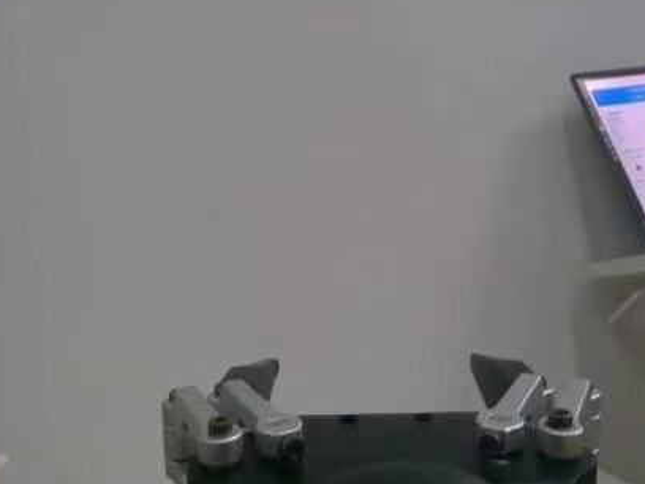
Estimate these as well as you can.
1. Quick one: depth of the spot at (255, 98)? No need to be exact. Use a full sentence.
The spot at (255, 98) appears at a camera distance of 62 centimeters.
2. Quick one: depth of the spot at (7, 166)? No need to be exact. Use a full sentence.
The spot at (7, 166) appears at a camera distance of 59 centimeters.
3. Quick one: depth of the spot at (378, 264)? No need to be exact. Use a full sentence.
The spot at (378, 264) appears at a camera distance of 61 centimeters.
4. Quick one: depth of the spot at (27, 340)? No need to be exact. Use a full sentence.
The spot at (27, 340) appears at a camera distance of 58 centimeters.
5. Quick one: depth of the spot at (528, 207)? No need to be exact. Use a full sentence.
The spot at (528, 207) appears at a camera distance of 63 centimeters.
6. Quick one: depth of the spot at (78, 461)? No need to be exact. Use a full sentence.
The spot at (78, 461) appears at a camera distance of 57 centimeters.
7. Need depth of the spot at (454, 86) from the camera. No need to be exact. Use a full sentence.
Along the camera's viewing axis, the spot at (454, 86) is 64 centimeters out.
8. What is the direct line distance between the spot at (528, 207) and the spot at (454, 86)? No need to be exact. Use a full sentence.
Between the spot at (528, 207) and the spot at (454, 86), the distance is 18 centimeters.
